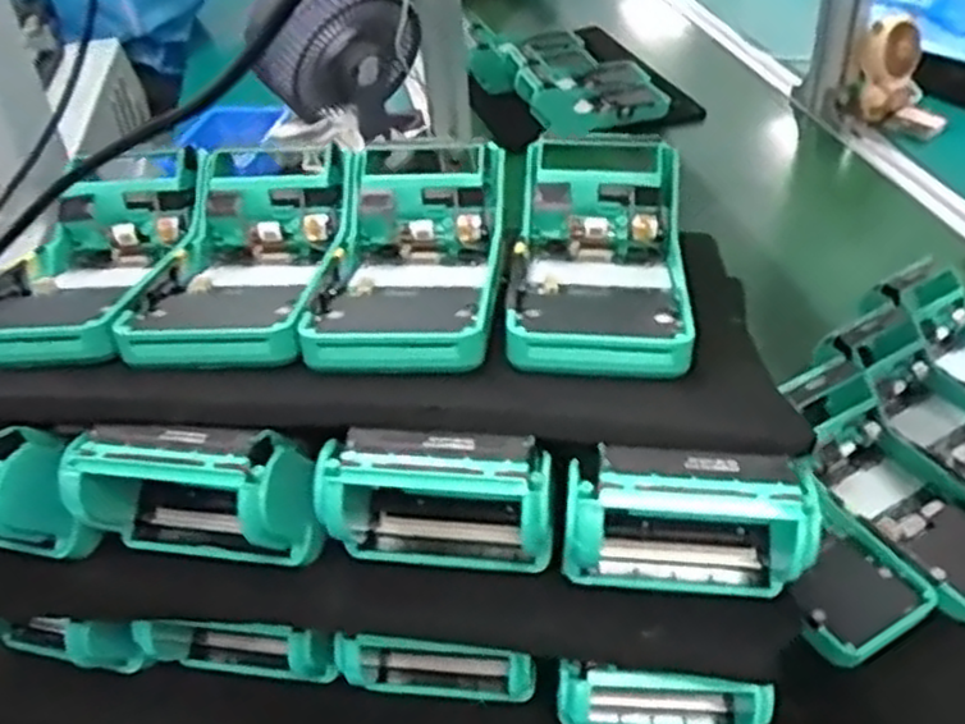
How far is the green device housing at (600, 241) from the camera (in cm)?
41.0
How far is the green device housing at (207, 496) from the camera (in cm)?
32.1
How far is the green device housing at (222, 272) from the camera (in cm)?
42.3
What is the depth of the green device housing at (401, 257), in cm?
41.6
